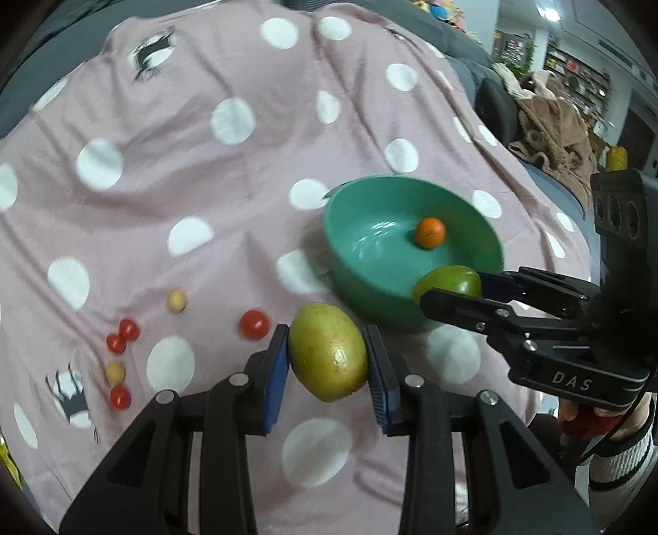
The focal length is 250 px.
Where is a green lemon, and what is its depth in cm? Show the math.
Location: (325, 342)
Opposite edges: (292, 367), (360, 333)
Apparent size = sqrt((360 - 292)^2 + (367 - 333)^2) = 76 px
True size: about 3.2 cm
Distance = focal length * true size / apparent size = 250 * 3.2 / 76 = 10.5 cm
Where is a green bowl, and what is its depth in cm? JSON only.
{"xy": [373, 216], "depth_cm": 34.4}
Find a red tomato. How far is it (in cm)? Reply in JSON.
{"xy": [254, 324], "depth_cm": 23.8}
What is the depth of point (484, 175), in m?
0.434
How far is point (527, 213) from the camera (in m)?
0.405
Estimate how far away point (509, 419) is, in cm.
5.1
